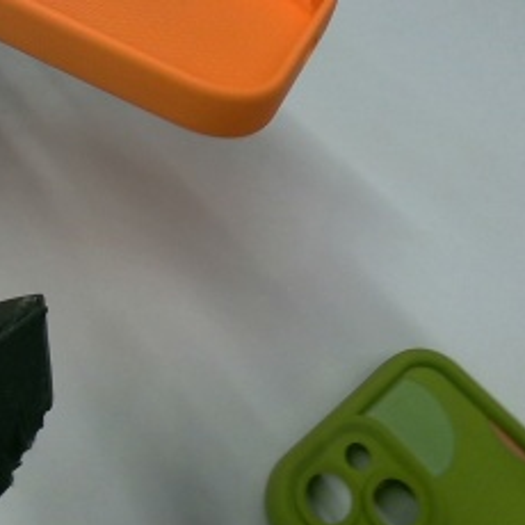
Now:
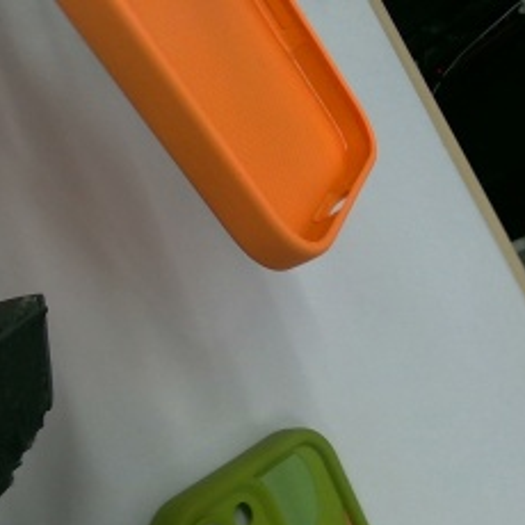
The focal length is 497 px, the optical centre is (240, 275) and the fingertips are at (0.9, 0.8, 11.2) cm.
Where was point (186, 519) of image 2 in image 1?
[286, 474]
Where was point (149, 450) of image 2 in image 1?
[243, 421]
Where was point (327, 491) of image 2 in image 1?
[461, 407]
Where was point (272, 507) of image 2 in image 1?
[391, 440]
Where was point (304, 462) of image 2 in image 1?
[421, 384]
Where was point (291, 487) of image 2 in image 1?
[410, 414]
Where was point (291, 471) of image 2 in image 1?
[405, 397]
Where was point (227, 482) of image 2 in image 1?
[327, 427]
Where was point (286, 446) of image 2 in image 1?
[391, 373]
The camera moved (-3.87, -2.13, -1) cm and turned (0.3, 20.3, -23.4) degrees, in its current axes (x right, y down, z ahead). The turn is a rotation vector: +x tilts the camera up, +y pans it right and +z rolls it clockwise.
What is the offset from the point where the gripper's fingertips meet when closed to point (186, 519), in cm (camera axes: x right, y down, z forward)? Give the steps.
In image 1: (286, 474)
Lens distortion: small
Corrected for the turn = (286, 474) rotated by (-0.3, -20.3, 23.4) degrees = (21, 454)
Disparity in x = 21 - 186 = -165 px
Pixels from centre = 21 - 240 = -219 px
Depth = (focal length × move right - pixels from centre × move ahead) / disparity = (497 × (-3.87) - (-219) × (-1)) / (-165) = (-1923.39 - 219) / (-165) = -2142.39 / (-165) = 13.0 cm
Right of the camera = (x - centre x) × depth / focal length = (186 - 240) × 13.0 / 497 = -1.4 cm
Down from the camera = (y - centre y) × depth / focal length = (519 - 275) × 13.0 / 497 = 6.4 cm
Offset = (right, down, depth) - fingertips = (-1.4, 6.4, 13.0) - (0.9, 0.8, 11.2) = (-2.3, 5.6, 1.8) cm
Between the fingers? no
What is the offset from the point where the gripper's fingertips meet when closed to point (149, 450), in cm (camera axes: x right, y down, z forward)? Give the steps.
In image 1: (243, 421)
Lens distortion: small
Corrected for the turn = (243, 421) rotated by (-0.3, -20.3, 23.4) degrees = (-2, 387)
Disparity in x = -2 - 149 = -151 px
Pixels from centre = -2 - 240 = -242 px
Depth = (focal length × move right - pixels from centre × move ahead) / disparity = (497 × (-3.87) - (-242) × (-1)) / (-151) = (-1923.39 - 242) / (-151) = -2165.39 / (-151) = 14.3 cm
Right of the camera = (x - centre x) × depth / focal length = (149 - 240) × 14.3 / 497 = -2.6 cm
Down from the camera = (y - centre y) × depth / focal length = (450 - 275) × 14.3 / 497 = 5.0 cm
Offset = (right, down, depth) - fingertips = (-2.6, 5.0, 14.3) - (0.9, 0.8, 11.2) = (-3.5, 4.2, 3.1) cm
Between the fingers? no
